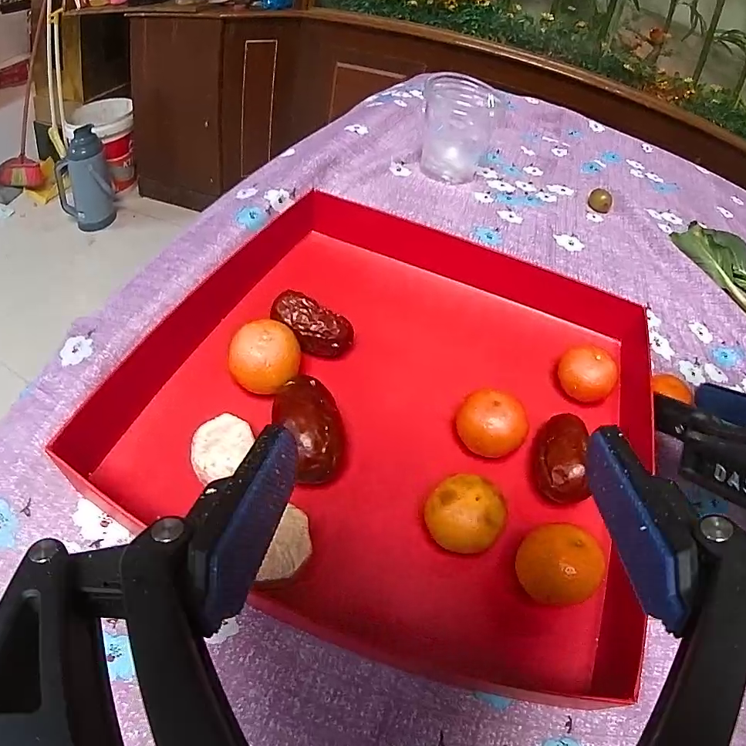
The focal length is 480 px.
Q: Seen from the wrist camera, is moving the orange at column 562, row 566 toward the red tray at column 450, row 315 a move to the right or to the left?
A: left
Q: In comparison with the wrinkled date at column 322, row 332, is the orange at column 562, row 566 positioned left or right in the photo?
A: right
Q: The orange at column 562, row 566 is where the wrinkled date needs to go. Does it have to move closer to the camera or farther from the camera?
A: closer
